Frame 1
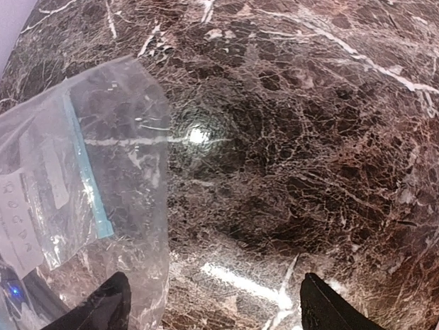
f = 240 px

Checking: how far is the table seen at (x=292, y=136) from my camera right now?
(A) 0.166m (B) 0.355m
(A)
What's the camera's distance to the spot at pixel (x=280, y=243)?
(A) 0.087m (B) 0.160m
(B)
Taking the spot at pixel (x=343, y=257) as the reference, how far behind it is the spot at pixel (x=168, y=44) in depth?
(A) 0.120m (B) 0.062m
(B)
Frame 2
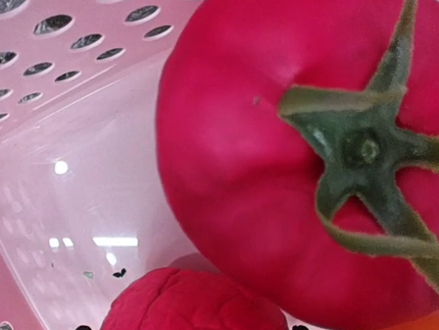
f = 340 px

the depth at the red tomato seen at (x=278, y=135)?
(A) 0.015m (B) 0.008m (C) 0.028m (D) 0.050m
(D)
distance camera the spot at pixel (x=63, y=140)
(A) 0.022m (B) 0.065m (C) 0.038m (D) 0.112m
(D)
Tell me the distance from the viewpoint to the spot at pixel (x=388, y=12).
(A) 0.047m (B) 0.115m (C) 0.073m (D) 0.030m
(A)
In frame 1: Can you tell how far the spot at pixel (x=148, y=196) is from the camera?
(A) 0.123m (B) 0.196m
(B)
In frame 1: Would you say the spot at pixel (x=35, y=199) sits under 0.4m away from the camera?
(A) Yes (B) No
(A)
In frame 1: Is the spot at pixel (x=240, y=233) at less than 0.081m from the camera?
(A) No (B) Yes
(A)
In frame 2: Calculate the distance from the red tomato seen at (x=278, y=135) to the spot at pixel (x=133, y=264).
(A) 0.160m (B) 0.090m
(B)
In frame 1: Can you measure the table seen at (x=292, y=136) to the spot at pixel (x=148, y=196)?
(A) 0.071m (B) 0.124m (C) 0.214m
(B)
